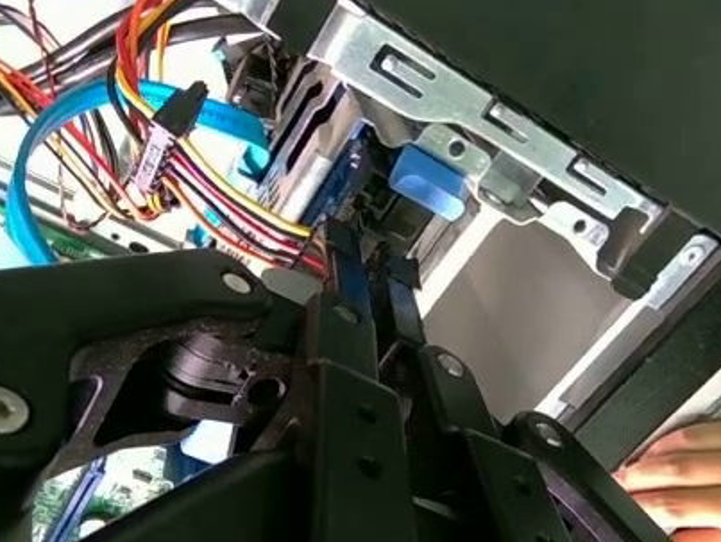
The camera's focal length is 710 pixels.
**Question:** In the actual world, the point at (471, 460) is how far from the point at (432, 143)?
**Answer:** 79 mm.

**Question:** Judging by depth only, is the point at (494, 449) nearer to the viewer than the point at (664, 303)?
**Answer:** Yes.

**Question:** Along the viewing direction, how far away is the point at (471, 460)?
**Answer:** 96 mm.

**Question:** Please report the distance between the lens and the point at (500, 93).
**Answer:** 138 mm.

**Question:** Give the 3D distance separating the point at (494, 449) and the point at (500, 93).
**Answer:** 71 mm.

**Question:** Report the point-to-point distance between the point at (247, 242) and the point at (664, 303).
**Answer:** 98 mm.

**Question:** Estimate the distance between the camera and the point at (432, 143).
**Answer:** 154 mm.

